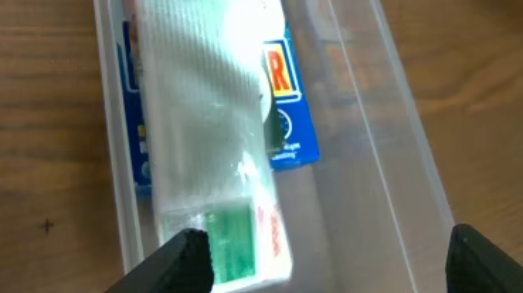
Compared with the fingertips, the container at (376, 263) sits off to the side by 4 cm right.
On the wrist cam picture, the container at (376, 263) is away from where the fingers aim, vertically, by 15 cm down.
